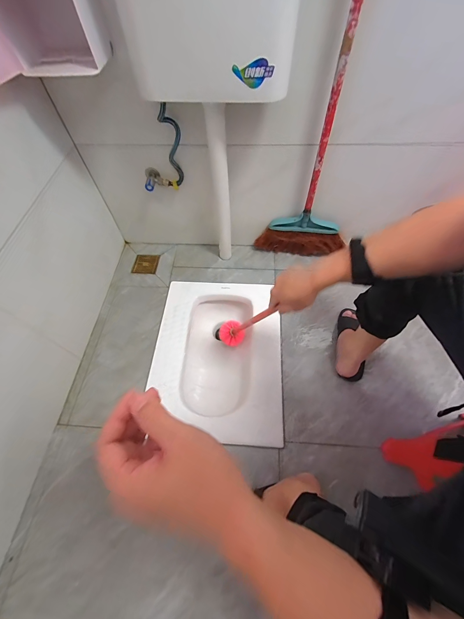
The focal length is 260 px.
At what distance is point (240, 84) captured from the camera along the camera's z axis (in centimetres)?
53.1

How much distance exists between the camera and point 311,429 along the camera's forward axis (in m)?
0.712

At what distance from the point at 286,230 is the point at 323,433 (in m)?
0.681

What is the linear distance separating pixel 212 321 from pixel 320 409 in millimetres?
520

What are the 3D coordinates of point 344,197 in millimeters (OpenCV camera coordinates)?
(390, -388, 893)

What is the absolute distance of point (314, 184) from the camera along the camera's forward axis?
0.800 m

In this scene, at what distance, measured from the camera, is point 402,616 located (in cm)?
16.7

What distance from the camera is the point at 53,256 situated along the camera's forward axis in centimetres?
82.7

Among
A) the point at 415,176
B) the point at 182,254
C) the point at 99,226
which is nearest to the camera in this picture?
the point at 415,176

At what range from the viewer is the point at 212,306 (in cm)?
104.2

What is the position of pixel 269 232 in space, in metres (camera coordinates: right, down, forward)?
(0.142, -0.291, 0.973)

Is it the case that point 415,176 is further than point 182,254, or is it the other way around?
point 182,254

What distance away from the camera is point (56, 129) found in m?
0.706

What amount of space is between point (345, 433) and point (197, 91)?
35.68 inches

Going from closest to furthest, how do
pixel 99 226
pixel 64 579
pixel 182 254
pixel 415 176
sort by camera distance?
1. pixel 64 579
2. pixel 415 176
3. pixel 99 226
4. pixel 182 254

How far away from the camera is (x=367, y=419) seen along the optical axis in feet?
2.355

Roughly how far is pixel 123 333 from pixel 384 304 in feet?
2.574

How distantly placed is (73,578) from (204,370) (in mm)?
592

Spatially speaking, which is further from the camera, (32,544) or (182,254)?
(182,254)

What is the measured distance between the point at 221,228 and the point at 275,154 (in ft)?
1.133

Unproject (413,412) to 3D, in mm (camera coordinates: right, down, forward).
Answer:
(510, 289, 724)

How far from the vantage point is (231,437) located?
71.3 centimetres
